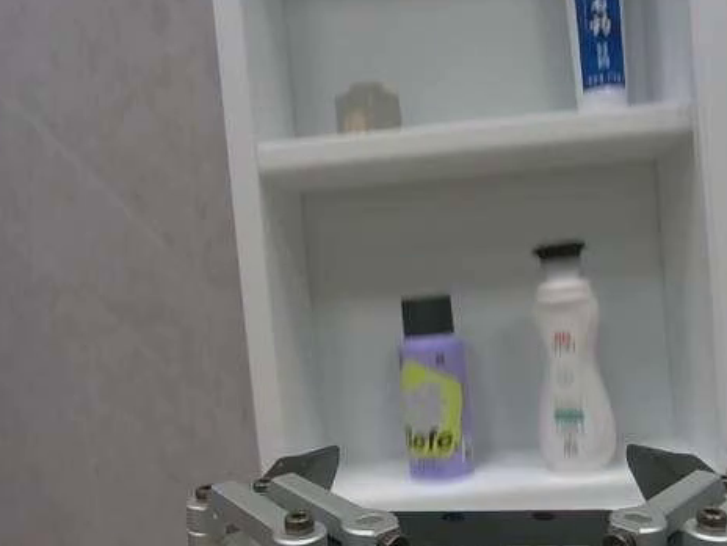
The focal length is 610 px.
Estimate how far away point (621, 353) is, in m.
0.42
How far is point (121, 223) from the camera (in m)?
0.44
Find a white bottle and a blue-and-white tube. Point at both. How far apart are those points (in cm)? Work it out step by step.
White bottle: pixel (574, 377), depth ~ 35.5 cm
Blue-and-white tube: pixel (594, 13), depth ~ 39.0 cm
Offset across the image ~ 23.2 cm
Depth offset = 39.0 - 35.5 = 3.5 cm
Straight-line distance = sqrt(offset across the image**2 + depth offset**2) = sqrt(23.2**2 + 3.5**2) = 23.5 cm
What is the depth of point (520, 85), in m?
0.44
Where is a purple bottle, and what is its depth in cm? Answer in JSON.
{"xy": [433, 410], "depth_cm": 36.8}
